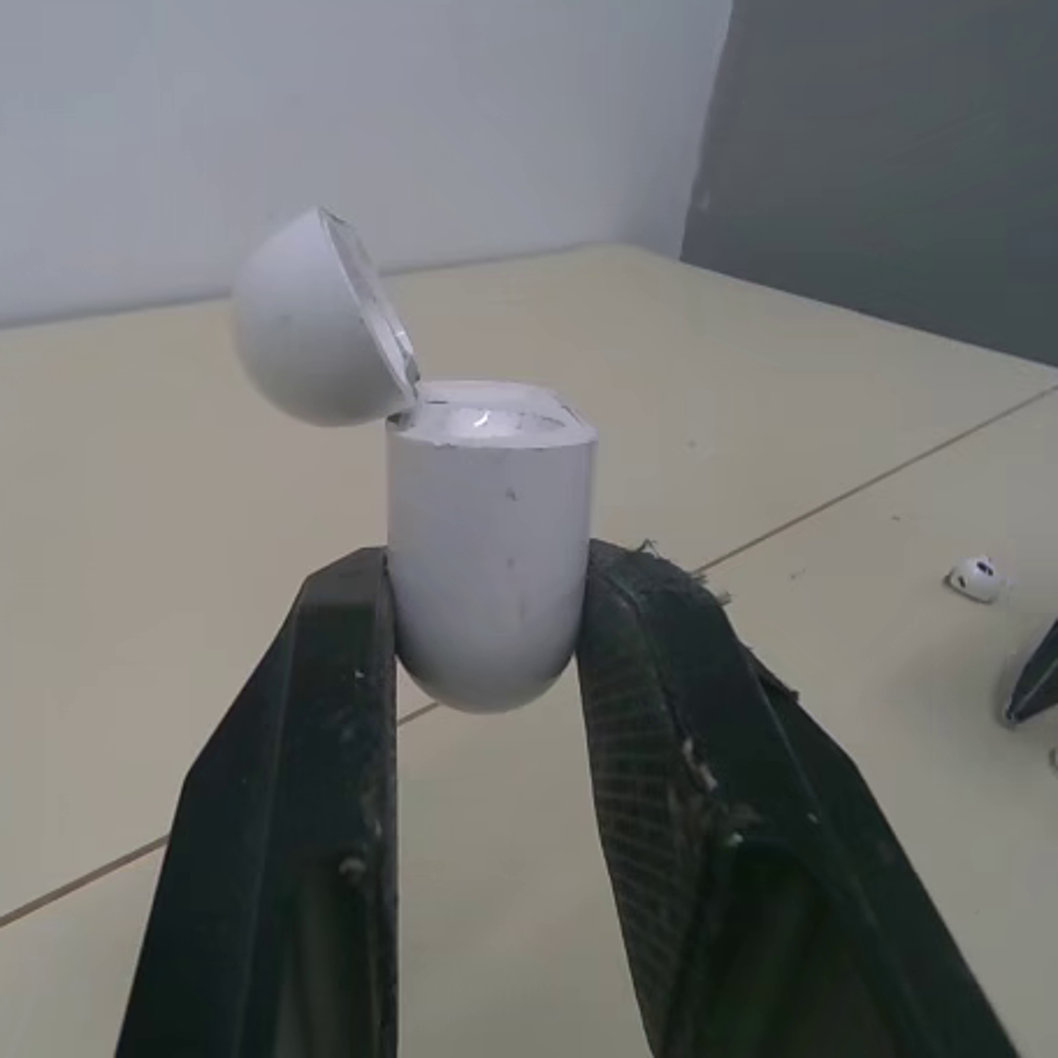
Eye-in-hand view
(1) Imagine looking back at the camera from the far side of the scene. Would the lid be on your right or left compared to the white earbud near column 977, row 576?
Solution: right
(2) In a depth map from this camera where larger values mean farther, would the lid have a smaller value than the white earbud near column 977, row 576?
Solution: yes
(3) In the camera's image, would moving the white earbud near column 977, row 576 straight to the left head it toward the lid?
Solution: yes
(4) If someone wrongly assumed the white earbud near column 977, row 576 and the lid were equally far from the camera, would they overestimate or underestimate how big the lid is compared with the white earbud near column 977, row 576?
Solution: overestimate
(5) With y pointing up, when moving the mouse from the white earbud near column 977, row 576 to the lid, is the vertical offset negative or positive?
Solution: positive
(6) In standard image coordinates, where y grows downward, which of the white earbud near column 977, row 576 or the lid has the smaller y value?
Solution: the lid
